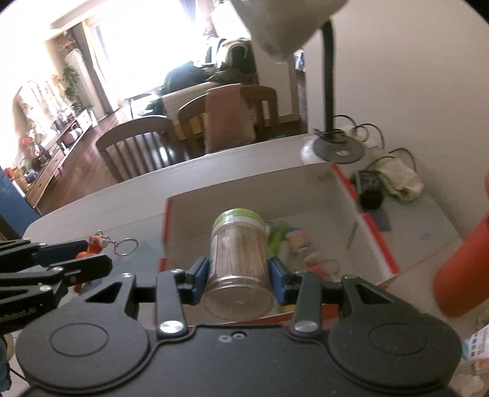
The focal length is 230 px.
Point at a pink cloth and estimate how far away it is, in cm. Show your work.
Location: (228, 122)
Endpoints: (205, 120), (252, 114)
Apparent size = √((252 − 205)² + (120 − 114)²) = 47 px
True size ≈ 20.3 cm
Distance from the camera = focal length × true size / apparent size = 230 × 20.3 / 47 = 99.3 cm
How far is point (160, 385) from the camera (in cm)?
3.4
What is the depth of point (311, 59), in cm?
76.9
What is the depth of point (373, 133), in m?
0.544
